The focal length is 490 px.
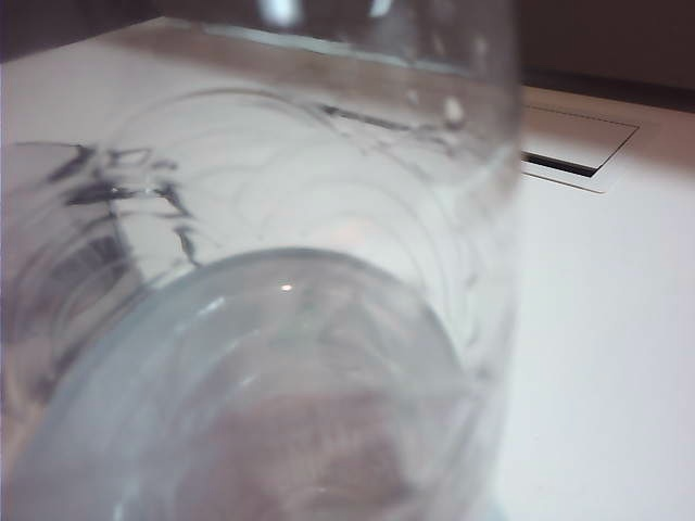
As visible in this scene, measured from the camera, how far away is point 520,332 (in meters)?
0.232

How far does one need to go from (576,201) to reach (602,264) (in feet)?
0.204

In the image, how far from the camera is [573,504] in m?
0.170

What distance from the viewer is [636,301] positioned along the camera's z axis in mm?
239

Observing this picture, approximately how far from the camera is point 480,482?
0.181 meters

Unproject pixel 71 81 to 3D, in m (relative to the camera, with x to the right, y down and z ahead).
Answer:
(-0.370, -0.232, 0.649)

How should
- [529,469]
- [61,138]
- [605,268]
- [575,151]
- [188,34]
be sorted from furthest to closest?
[188,34], [61,138], [575,151], [605,268], [529,469]

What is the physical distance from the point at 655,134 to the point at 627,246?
14.5cm

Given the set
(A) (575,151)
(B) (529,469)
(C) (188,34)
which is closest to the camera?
(B) (529,469)

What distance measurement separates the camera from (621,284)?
0.249m

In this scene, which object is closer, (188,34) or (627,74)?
(627,74)

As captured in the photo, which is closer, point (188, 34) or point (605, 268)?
point (605, 268)

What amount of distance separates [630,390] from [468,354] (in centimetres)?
6.8

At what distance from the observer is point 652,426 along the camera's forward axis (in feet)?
0.618

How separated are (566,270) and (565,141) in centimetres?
15.1

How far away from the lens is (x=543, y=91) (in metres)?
0.449

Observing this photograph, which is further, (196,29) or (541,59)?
(196,29)

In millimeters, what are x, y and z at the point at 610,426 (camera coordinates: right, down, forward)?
(99, 64, 190)

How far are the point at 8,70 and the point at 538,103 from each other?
776 mm

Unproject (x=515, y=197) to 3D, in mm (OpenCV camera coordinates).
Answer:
(105, -40, 322)

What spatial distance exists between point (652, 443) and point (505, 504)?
0.061 meters

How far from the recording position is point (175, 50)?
0.680 meters

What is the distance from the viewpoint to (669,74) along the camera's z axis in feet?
1.225
